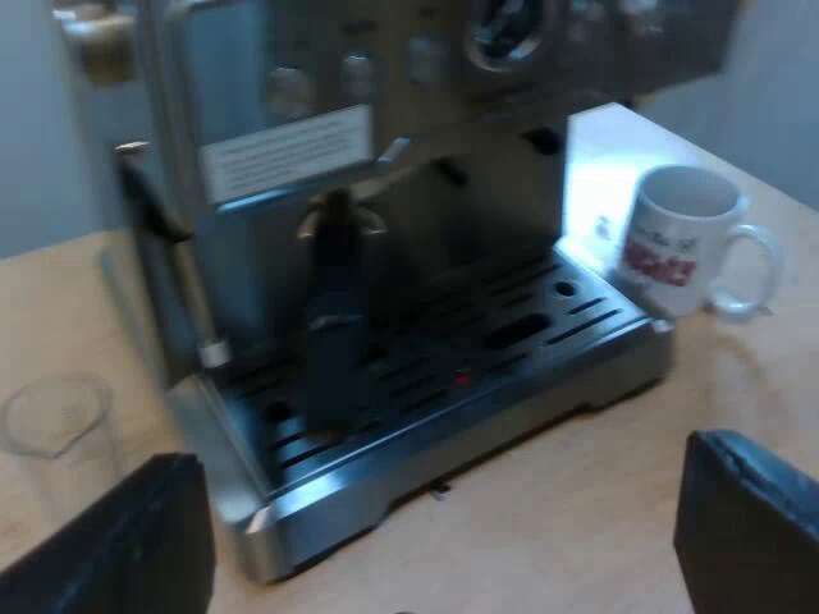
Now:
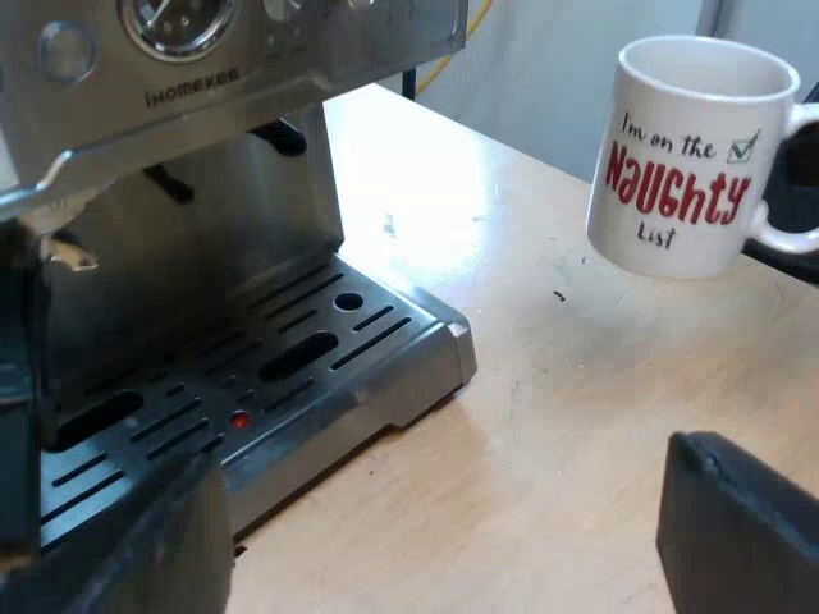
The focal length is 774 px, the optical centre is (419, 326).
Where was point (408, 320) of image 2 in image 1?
[617, 312]
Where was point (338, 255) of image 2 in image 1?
[555, 248]
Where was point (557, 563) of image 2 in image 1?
hidden
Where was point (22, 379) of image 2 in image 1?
[353, 305]
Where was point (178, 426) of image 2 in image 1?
[413, 371]
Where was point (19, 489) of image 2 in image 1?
[352, 383]
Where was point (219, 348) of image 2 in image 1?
[449, 312]
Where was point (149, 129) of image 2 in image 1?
[460, 125]
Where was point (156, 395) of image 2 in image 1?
[399, 347]
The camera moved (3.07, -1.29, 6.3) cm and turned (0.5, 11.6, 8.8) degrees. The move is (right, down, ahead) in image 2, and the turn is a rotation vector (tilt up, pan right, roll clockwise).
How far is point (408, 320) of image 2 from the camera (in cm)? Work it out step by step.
Match in image 1: (617, 312)
Lens distortion: small
With the camera's turn undone = (617, 312) rotated by (-0.5, -11.6, -8.8) degrees = (453, 302)
Parallax in x = 453 - 408 = 45 px
Pixels from centre = 453 - 419 = 34 px
Depth = (focal length * move right - pixels from centre * move ahead) / parallax = (774 * 3.07 - 34 * 6.3) / 45 = (2376.18 - 214.2) / 45 = 2161.98 / 45 = 48.0 cm
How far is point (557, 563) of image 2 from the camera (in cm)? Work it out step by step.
Match in image 1: hidden, so can't triangulate
Estimated depth ~ 42.5 cm
